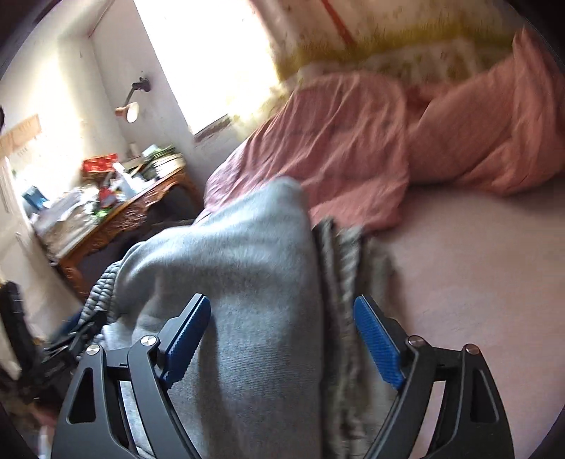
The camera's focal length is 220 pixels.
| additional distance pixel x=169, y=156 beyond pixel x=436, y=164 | 79 centimeters |
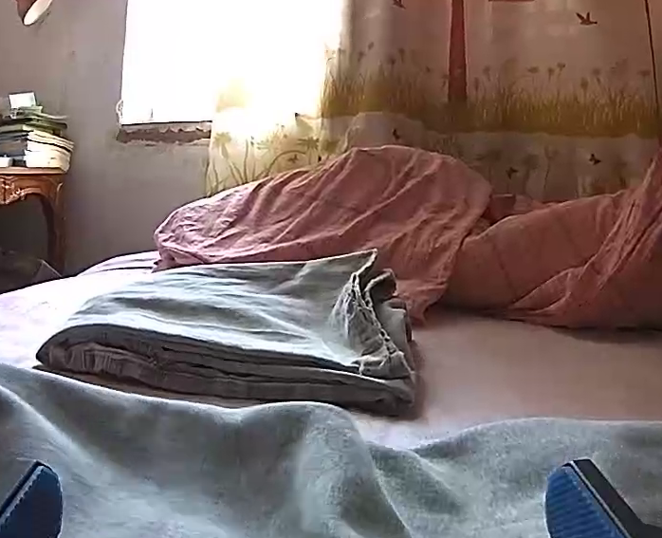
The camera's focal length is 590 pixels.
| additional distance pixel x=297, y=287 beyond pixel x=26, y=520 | 56 centimeters |
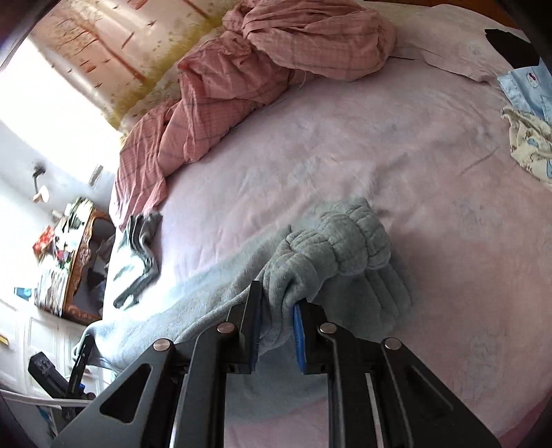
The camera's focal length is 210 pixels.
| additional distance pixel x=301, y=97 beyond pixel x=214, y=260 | 8 centimeters |
